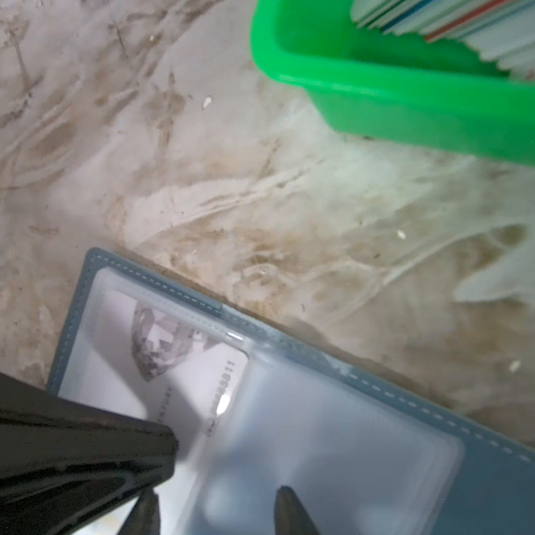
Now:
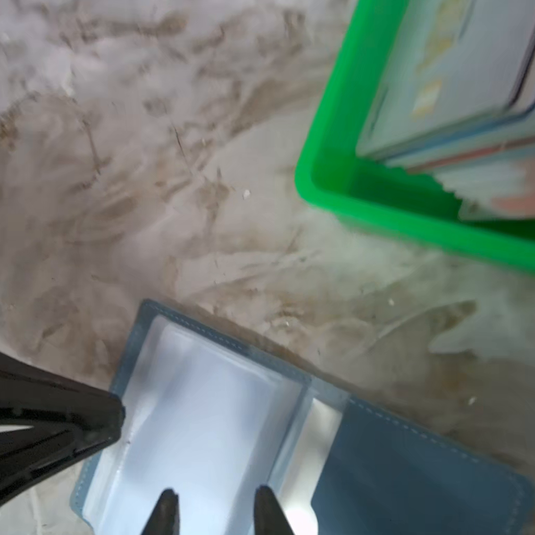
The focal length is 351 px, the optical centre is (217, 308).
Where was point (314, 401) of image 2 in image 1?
[301, 376]
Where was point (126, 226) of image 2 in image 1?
[65, 160]
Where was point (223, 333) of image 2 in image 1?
[184, 290]
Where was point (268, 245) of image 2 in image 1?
[236, 169]
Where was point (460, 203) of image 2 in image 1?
[507, 74]
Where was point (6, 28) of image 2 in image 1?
out of view
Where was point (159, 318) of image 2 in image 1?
[106, 274]
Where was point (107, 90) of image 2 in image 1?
out of view
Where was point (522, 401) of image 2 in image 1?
out of view
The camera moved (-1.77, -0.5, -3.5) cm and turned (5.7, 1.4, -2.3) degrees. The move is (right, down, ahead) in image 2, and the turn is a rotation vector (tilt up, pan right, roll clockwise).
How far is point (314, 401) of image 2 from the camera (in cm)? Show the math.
In image 1: (301, 376)
Lens distortion: small, but non-square pixels can throw off triangulation
Depth ≈ 13.6 cm
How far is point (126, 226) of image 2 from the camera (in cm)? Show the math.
In image 1: (65, 160)
Lens distortion: small, but non-square pixels can throw off triangulation
Depth ≈ 18.8 cm
